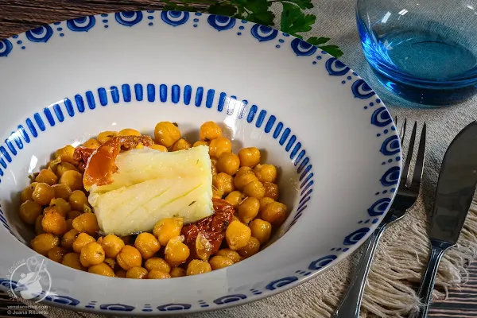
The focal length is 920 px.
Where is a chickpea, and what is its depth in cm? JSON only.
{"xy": [237, 235], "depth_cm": 45.7}
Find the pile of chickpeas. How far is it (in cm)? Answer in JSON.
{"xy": [164, 241], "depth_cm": 45.6}
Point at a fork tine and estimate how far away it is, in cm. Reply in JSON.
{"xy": [419, 161], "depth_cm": 51.3}
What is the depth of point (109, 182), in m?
0.467
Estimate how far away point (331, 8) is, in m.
0.658
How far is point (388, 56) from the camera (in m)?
0.597
